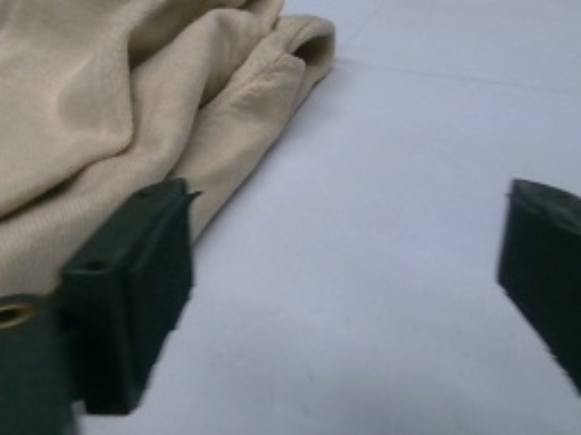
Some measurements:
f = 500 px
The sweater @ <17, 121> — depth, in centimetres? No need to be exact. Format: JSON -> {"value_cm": 22}
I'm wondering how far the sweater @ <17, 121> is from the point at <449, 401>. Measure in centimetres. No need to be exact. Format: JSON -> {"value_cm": 21}
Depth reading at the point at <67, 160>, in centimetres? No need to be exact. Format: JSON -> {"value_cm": 20}
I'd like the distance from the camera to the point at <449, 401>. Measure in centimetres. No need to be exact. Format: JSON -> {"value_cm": 14}
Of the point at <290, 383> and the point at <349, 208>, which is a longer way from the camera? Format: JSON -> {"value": "point at <349, 208>"}
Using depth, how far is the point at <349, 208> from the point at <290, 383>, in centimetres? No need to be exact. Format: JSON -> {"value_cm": 8}
